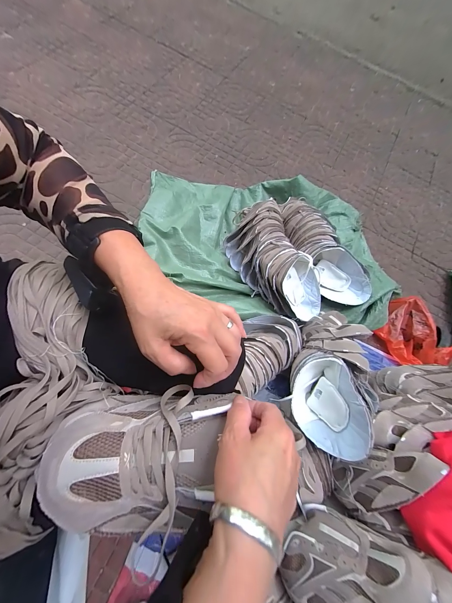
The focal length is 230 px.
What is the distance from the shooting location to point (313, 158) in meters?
1.098

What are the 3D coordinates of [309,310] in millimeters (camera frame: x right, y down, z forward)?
(295, 32, 795)

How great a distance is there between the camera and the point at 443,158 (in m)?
1.117

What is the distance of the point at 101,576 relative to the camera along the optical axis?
0.554 m

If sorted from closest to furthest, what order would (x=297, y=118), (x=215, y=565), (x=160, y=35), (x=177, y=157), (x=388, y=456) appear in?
(x=215, y=565)
(x=388, y=456)
(x=177, y=157)
(x=297, y=118)
(x=160, y=35)

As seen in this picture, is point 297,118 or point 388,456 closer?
point 388,456

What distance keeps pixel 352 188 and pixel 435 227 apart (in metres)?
0.397

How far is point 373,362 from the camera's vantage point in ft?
2.620

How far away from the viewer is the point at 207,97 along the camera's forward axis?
1.229 metres

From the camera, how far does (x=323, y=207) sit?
3.154ft

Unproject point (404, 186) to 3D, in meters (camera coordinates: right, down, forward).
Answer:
(0.835, -0.535, 1.054)

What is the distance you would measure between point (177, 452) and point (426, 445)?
1.796 feet

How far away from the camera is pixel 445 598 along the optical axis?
0.311 metres

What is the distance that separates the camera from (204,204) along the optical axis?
2.945ft

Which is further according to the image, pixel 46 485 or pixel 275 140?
pixel 275 140

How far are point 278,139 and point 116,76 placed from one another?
94.5 centimetres

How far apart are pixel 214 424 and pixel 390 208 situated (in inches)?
48.32

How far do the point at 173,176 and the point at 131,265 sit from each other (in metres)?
0.932

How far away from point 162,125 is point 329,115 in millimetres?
861

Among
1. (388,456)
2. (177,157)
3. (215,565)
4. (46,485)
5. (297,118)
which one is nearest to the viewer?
(215,565)

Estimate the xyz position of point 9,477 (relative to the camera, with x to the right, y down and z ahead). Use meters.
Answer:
(-0.211, 0.171, 0.219)

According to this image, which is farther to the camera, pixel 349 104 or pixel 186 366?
pixel 349 104

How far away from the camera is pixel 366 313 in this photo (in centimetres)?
75.8
